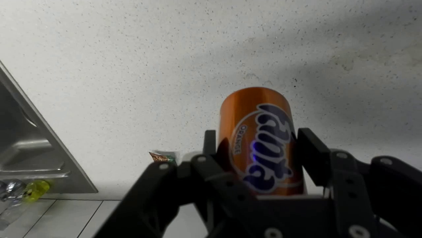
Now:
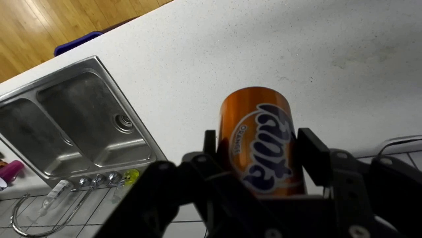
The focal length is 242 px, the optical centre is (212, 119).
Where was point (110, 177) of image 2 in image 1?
[10, 187]
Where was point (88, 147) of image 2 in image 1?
out of view
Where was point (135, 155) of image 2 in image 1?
[46, 161]
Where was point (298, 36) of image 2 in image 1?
[281, 4]
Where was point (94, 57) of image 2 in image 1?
out of view
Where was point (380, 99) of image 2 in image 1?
[398, 127]
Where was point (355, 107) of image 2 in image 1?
[357, 134]
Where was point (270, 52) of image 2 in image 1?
[233, 28]
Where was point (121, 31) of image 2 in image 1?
out of view
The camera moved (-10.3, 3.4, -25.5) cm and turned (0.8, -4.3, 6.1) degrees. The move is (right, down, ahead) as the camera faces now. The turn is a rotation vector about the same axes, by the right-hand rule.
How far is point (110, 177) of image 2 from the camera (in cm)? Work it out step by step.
Match in image 1: (10, 187)
Lens distortion: small
With the camera's turn undone = (10, 187) rotated by (-0.8, 4.3, -6.1) degrees = (46, 206)
Shift in x = 46 − 110 = -64 px
Pixels from centre = 46 − 212 = -166 px
Depth = (focal length × move right − pixels from centre × move ahead) / shift = (242 × (-10.3) − (-166) × (-25.5)) / (-64) = (-2492.6 − 4233) / (-64) = -6725.6 / (-64) = 105.1 cm
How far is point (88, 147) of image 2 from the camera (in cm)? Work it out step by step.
Match in image 1: out of view, so can't triangulate
Depth by eye ≈ 108.4 cm
